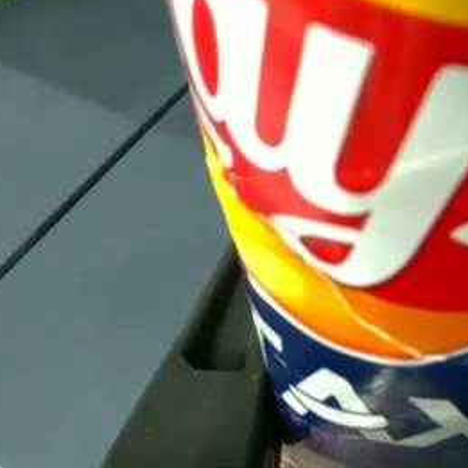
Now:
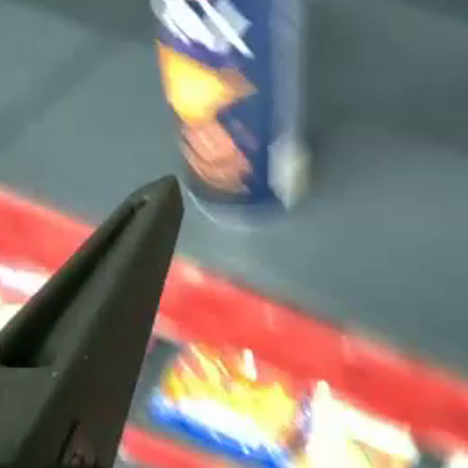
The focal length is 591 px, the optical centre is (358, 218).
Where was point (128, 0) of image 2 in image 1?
[173, 59]
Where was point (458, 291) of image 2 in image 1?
out of view
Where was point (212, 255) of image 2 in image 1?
out of view
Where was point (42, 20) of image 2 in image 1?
[40, 97]
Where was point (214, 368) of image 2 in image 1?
out of view
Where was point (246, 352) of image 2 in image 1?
out of view
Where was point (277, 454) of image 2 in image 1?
out of view
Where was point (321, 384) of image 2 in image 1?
out of view
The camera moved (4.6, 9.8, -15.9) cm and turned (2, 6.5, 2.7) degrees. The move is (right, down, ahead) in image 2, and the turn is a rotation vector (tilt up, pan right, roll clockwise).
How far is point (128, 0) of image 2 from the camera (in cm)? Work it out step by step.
In image 1: (173, 59)
Lens distortion: small
Corrected for the turn = (173, 59) rotated by (-2, -6.5, -2.7) degrees = (91, 85)
Parallax in y = 85 - 0 = 85 px
Pixels from centre = 85 - 218 = -133 px
Depth = (focal length * move down - pixels from centre * move ahead) / parallax = (591 * 9.8 - (-133) * (-15.9)) / 85 = (5791.8 - 2114.7) / 85 = 3677.1 / 85 = 43.3 cm
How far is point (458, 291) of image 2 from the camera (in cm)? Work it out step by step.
In image 1: out of view, so can't triangulate
Depth by eye ≈ 30.6 cm
